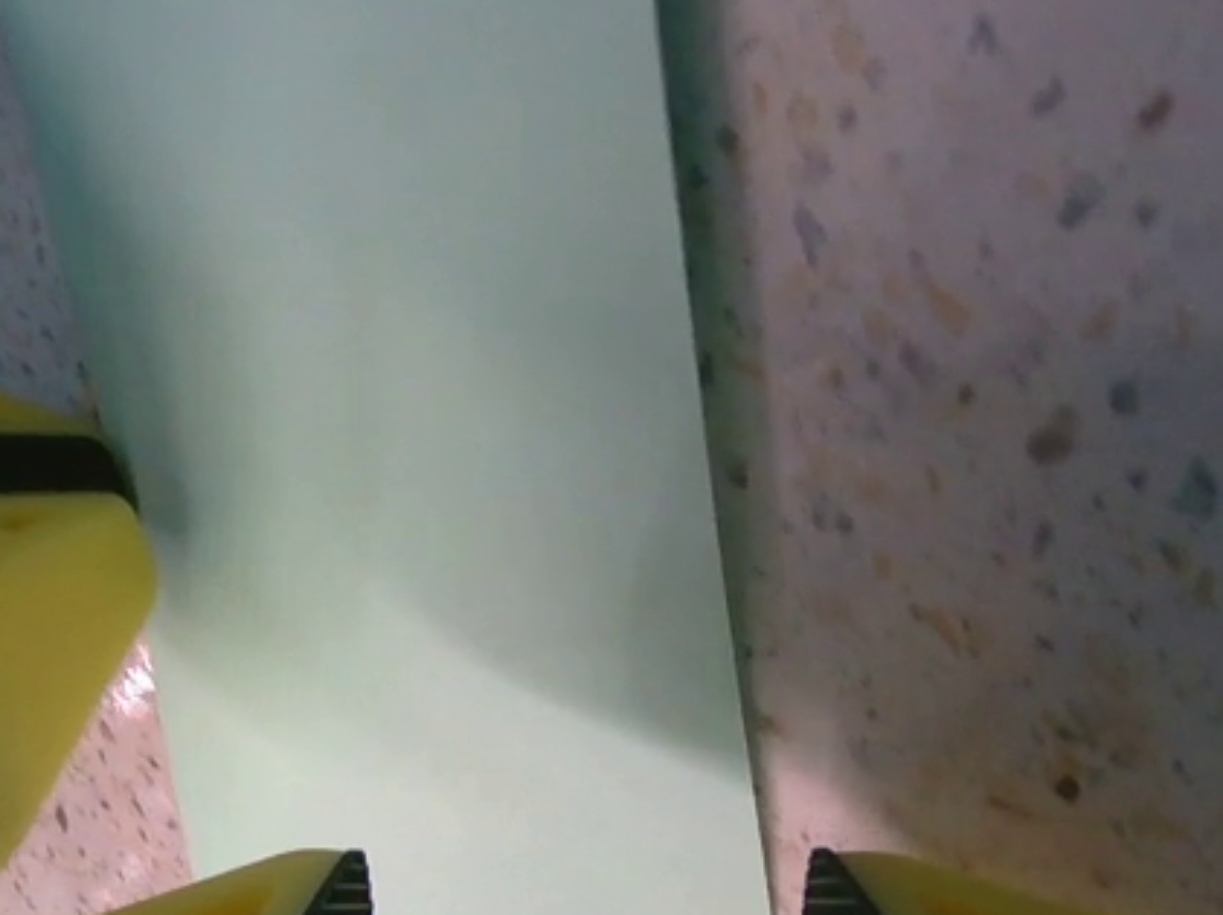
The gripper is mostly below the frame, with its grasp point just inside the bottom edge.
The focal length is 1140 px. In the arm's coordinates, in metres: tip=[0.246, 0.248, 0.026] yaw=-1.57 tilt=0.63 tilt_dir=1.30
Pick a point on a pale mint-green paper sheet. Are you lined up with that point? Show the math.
Pale mint-green paper sheet: at (329, 18)
Going straight down, the gripper lands at: (706, 792)
Error right in the picture ~ -0.041 m
Error up in the picture ~ 0.071 m
Picture right, in the arm's axes = (cos(yaw), sin(yaw)) = (cos(-1.57), sin(-1.57)) = (0.001, -1.000)
Picture up, in the arm's axes = (-sin(yaw), cos(yaw)) = (1.000, 0.001)
Move = error right * picture right + error up * picture up = -0.041 * (0.001, -1.000) + 0.071 * (1.000, 0.001) = (0.071, 0.041) m
Goal = tip + move = (0.246, 0.248) + (0.071, 0.041) = (0.317, 0.289) m
Length of the move = sqrt(0.071**2 + 0.041**2) = 0.082 m
Lined up (within 0.02 m)? 0.082 >= 0.02, so no
